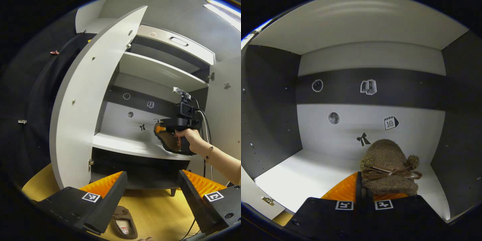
Tell me the distance from the viewpoint to the spot at (x=75, y=107). Answer in millimetres.
around 198mm
the camera and the spot at (x=166, y=177) less than 1000mm apart? Reply YES or NO.
YES
Looking at this photo, is the spot at (x=232, y=160) or the spot at (x=154, y=119) farther from where the picture was taken?
the spot at (x=154, y=119)
The spot at (x=171, y=57) — depth, in millimetres?
around 501mm
For the spot at (x=201, y=93) and the spot at (x=221, y=131), whose distance to the camera is larger?
the spot at (x=201, y=93)
If you stretched a string from the spot at (x=232, y=160) straight to the spot at (x=166, y=177), how long would it be, in millimetres?
around 445mm
The spot at (x=75, y=107) from the spot at (x=154, y=119), distance, in millimetres?
around 554mm
